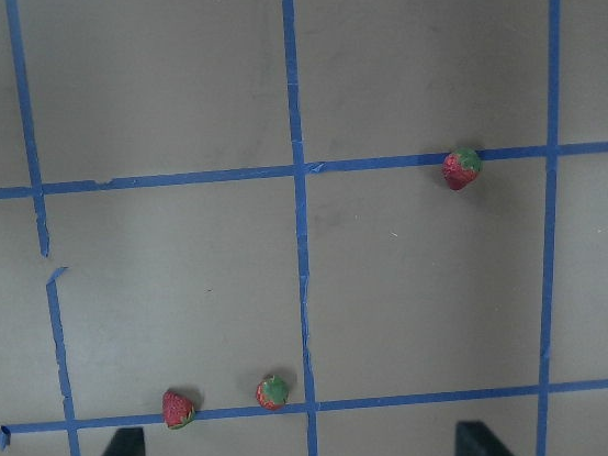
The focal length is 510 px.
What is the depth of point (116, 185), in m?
0.473
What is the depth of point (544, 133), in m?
0.471
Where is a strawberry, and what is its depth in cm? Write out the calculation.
Location: (462, 163)
Opposite edges: (452, 153), (470, 181)
Size in pixels = sqrt((470 - 452)^2 + (181 - 153)^2) = 33 px
Real size ≈ 2.9 cm
Depth = focal length * real size / size in pixels = 510 * 2.9 / 33 = 44.8 cm
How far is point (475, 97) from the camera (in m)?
0.464
